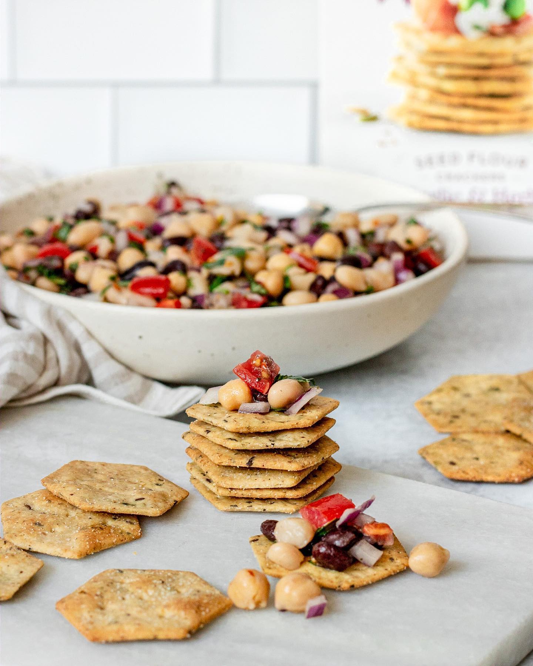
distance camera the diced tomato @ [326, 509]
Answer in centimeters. Approx. 34 cm
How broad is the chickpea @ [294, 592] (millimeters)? Approx. 10 mm
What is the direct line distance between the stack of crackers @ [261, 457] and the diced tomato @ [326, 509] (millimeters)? Approx. 26 mm
